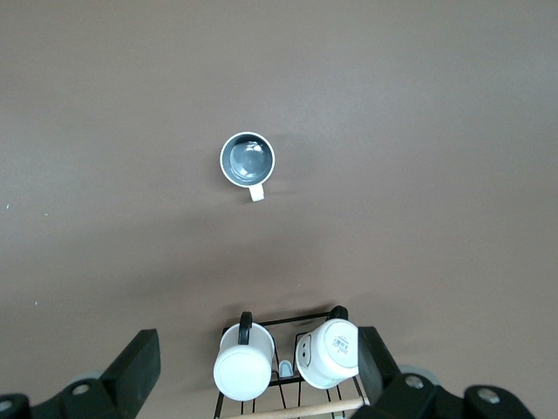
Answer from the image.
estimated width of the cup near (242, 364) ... 8.0 centimetres
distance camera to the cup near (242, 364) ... 49.1 centimetres
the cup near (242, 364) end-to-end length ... 11.3 centimetres
